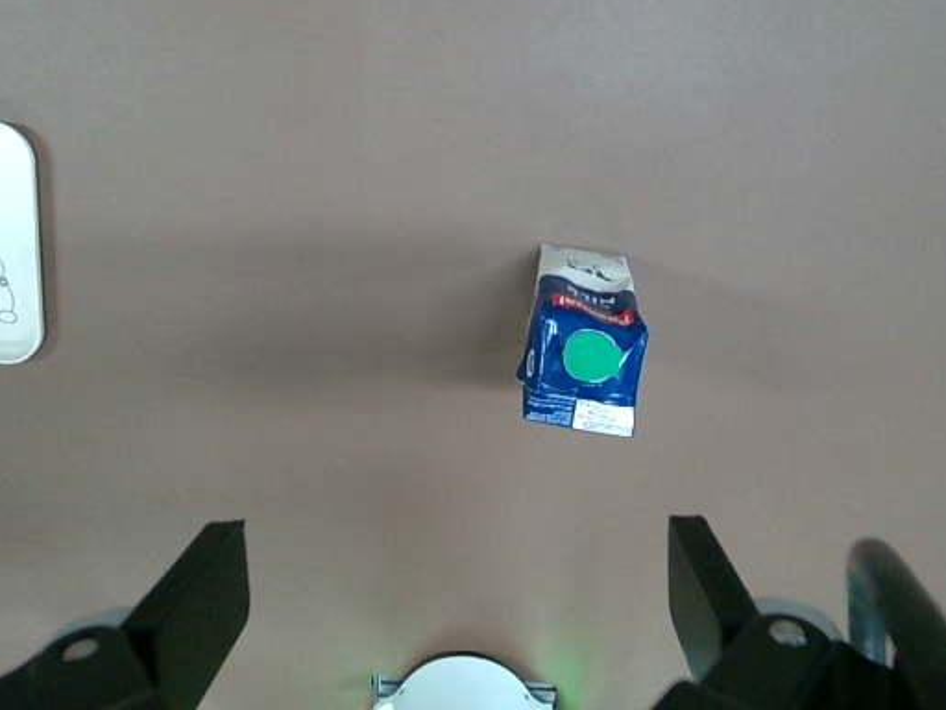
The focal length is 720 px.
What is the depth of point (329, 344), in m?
0.652
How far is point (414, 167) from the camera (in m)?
0.618
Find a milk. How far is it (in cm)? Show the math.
Position in the image: (586, 348)
Edges: (528, 331), (643, 350)
Size in the image = sqrt((643 - 528)^2 + (350 - 331)^2) = 117 px
Real size: about 7.3 cm
Distance from the camera = focal length * real size / size in the image = 720 * 7.3 / 117 = 44.9 cm
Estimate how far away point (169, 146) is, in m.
0.620
